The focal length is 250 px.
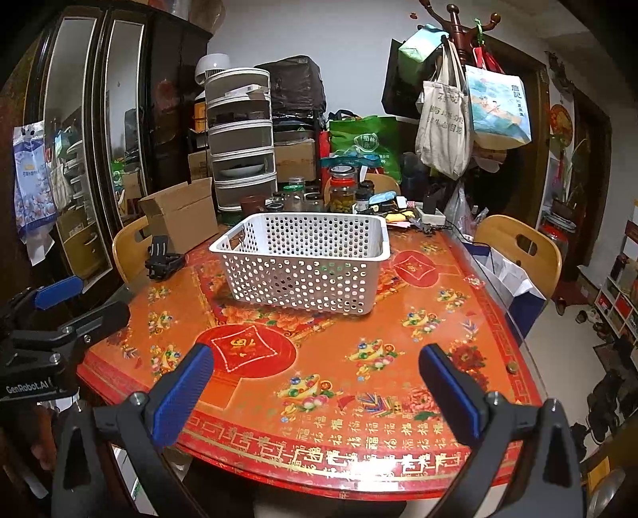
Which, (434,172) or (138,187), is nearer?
(434,172)

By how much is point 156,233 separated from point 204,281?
0.268m

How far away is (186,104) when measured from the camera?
3.467ft

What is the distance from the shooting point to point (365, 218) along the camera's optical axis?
51.3cm

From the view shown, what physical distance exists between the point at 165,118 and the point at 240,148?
723 mm

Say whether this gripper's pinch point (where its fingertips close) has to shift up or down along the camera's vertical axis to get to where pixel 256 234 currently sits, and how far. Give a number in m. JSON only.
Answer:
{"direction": "up", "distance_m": 0.131}

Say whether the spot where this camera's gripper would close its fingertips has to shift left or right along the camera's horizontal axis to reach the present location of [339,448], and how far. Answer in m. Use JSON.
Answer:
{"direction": "right", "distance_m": 0.026}

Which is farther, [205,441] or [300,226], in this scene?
[300,226]

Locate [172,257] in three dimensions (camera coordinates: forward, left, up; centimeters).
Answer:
(60.9, 40.3, 4.6)

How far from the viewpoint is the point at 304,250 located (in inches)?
22.85

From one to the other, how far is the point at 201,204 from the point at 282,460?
72.6 cm

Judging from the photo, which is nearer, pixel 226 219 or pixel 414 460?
pixel 414 460

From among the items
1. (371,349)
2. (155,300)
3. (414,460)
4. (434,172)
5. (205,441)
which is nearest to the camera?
(414,460)

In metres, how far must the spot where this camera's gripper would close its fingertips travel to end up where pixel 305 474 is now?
0.198

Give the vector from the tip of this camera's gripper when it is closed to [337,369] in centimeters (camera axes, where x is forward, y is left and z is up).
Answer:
(20.4, -3.0, -10.1)

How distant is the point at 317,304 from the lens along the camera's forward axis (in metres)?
0.416

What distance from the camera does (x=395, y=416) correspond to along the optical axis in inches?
10.18

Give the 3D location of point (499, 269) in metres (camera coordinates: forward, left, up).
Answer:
(0.638, -0.599, 0.014)

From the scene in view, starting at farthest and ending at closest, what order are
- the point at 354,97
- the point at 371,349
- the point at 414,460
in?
the point at 354,97
the point at 371,349
the point at 414,460

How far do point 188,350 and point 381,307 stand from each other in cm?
35.5

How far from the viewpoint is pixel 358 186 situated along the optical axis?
2.970ft

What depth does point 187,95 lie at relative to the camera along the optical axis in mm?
1036

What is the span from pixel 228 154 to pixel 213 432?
781 mm

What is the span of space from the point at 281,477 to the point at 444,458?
18.8 centimetres

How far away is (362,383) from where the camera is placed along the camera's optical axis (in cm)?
30.8

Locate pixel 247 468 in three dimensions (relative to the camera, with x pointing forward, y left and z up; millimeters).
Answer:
(206, 78, -222)

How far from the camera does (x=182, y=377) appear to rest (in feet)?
0.262
